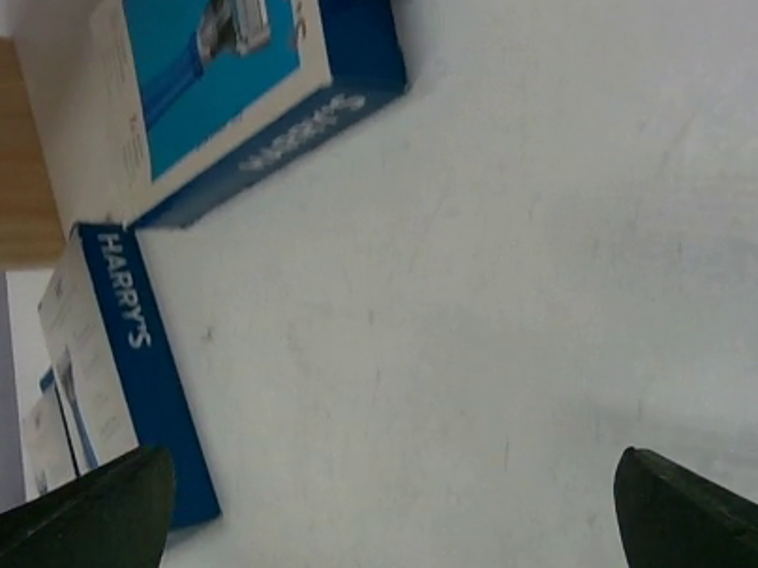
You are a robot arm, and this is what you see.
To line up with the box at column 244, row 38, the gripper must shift left.
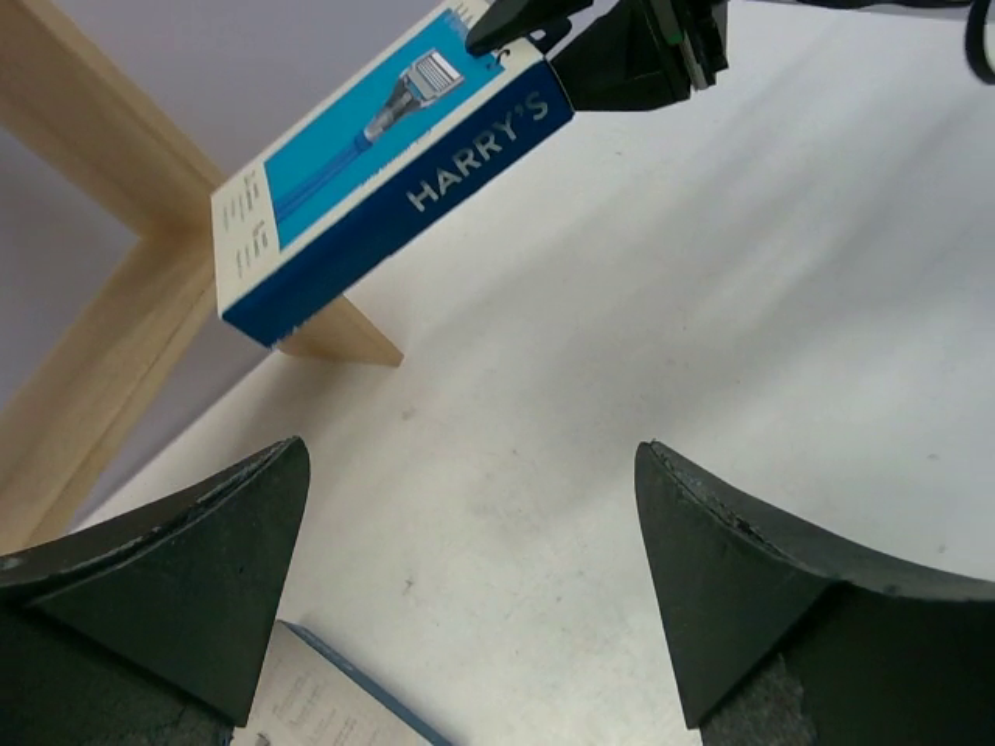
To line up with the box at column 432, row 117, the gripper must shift left.
